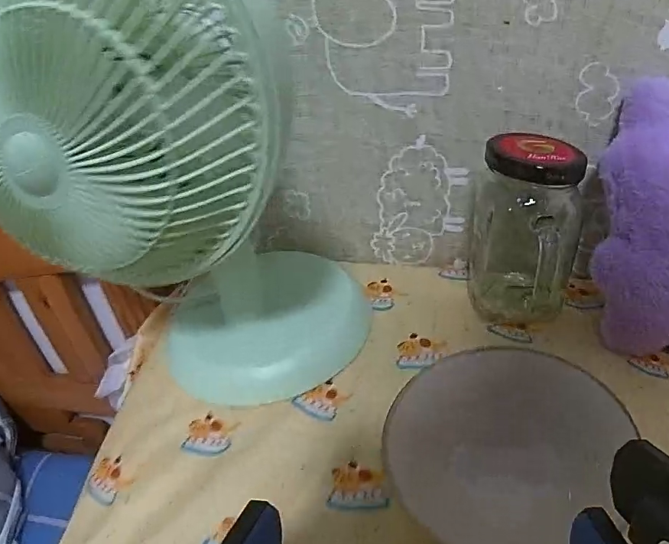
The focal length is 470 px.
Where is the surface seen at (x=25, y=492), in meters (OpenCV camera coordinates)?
(-0.537, 0.313, 0.599)

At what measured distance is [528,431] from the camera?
219 mm

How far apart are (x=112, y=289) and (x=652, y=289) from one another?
1.679ft

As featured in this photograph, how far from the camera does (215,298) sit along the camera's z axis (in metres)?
0.389

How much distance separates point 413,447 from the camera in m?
0.209

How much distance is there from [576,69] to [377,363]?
280 millimetres

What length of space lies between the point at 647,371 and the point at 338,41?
13.96 inches

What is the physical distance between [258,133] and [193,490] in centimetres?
21.2

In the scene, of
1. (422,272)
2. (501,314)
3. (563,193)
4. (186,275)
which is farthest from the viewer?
(422,272)

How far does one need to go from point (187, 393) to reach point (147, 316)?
18.8 cm

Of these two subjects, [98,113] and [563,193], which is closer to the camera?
[98,113]

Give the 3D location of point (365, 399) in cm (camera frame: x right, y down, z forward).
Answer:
(2.1, 8.6, 31.1)

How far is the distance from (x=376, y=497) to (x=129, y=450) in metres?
0.179

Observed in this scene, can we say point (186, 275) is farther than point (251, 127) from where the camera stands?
Yes

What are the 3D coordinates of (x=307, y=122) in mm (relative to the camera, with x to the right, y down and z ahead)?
(-26, -129, 390)

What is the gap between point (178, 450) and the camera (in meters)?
0.291

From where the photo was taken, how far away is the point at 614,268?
302 millimetres

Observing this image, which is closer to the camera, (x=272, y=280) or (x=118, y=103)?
(x=118, y=103)

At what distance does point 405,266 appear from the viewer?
16.93 inches

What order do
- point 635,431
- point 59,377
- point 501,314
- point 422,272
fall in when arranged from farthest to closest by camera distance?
1. point 59,377
2. point 422,272
3. point 501,314
4. point 635,431

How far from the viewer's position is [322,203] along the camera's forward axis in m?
0.431

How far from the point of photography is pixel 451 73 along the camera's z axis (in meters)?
0.343

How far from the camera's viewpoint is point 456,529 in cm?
16.6
